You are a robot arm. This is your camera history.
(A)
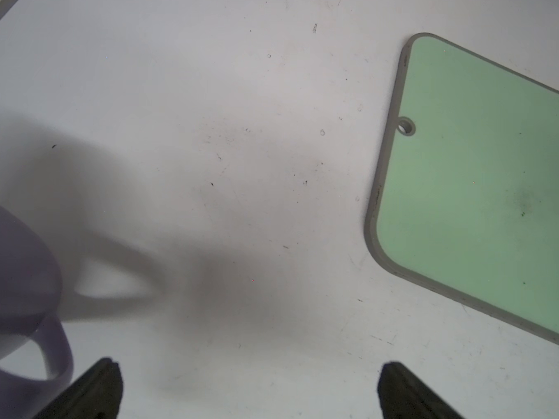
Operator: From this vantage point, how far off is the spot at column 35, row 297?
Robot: about 12.3 centimetres
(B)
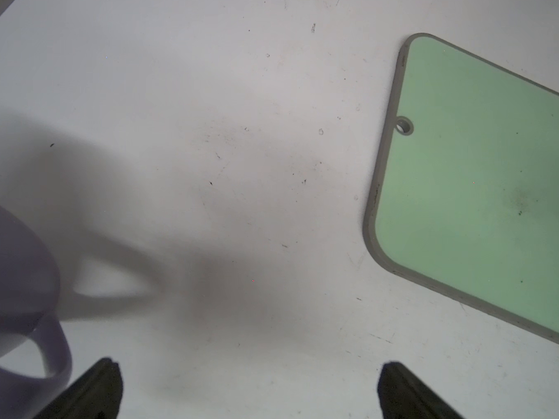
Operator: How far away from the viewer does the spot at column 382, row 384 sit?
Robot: about 9.8 centimetres
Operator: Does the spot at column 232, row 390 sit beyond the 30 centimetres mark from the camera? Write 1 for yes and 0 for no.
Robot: 0
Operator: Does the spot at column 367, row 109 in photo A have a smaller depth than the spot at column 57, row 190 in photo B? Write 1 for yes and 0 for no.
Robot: 0
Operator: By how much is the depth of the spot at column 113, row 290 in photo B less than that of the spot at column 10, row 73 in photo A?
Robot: 2.9 centimetres
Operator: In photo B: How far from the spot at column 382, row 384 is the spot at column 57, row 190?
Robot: about 21.5 centimetres
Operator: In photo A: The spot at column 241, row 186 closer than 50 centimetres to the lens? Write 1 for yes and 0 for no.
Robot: 1
